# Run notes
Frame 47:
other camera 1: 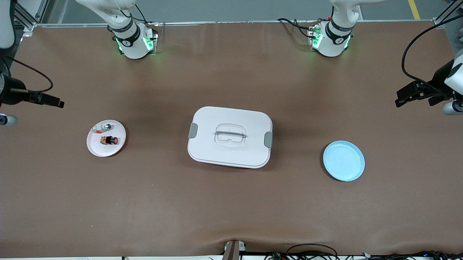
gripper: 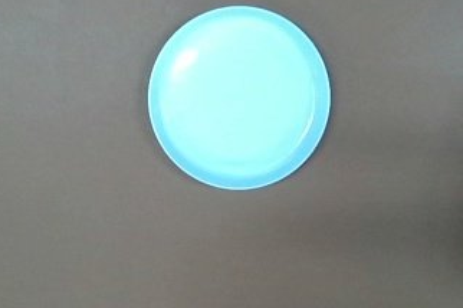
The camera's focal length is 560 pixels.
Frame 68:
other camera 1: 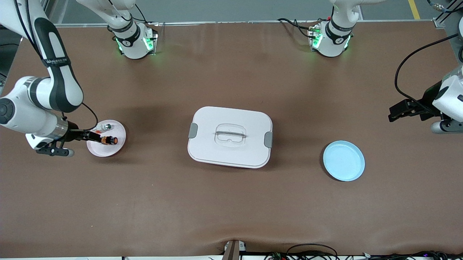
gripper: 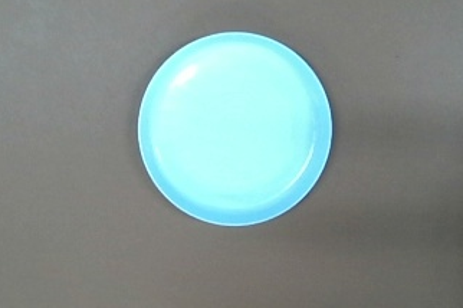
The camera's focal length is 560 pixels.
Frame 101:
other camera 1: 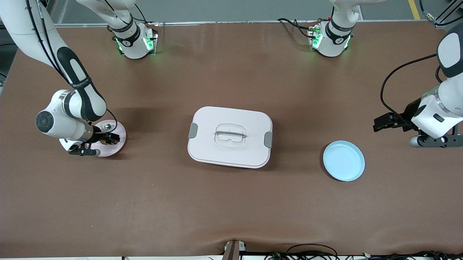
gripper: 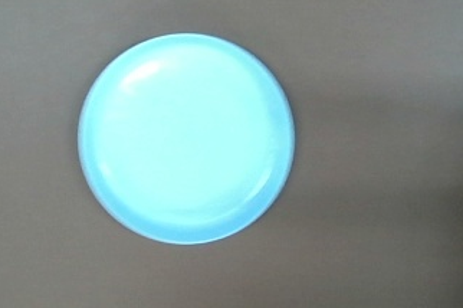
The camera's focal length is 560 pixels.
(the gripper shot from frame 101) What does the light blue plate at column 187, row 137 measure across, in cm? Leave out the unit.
19.1
